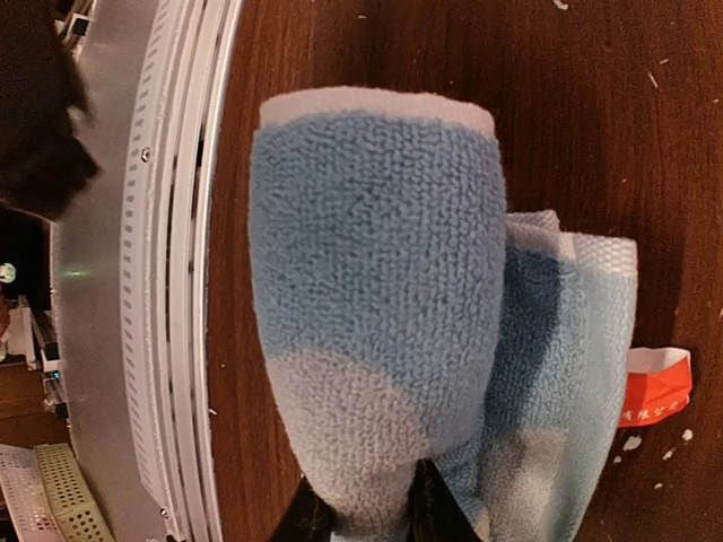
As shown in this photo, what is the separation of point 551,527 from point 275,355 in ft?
0.282

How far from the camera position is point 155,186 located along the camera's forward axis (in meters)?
0.208

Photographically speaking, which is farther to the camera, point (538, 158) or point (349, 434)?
point (538, 158)

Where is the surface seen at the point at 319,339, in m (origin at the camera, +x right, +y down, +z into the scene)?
(-0.008, 0.012, 0.062)

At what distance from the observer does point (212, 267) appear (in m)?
0.175

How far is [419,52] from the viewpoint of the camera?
108 millimetres

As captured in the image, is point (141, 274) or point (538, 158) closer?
point (538, 158)

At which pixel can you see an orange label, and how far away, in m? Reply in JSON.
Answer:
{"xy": [655, 384], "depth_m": 0.070}

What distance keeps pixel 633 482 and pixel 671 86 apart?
104mm

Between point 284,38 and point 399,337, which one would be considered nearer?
point 399,337

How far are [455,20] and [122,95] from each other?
0.298 m

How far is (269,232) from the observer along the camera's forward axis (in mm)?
63

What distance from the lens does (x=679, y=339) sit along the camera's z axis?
70 millimetres

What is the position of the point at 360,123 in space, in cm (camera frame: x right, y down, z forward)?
(-0.1, -2.2, 5.6)

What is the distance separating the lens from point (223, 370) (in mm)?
174

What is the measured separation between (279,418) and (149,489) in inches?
9.10

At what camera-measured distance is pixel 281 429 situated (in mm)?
151

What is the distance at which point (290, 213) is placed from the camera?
0.197 feet
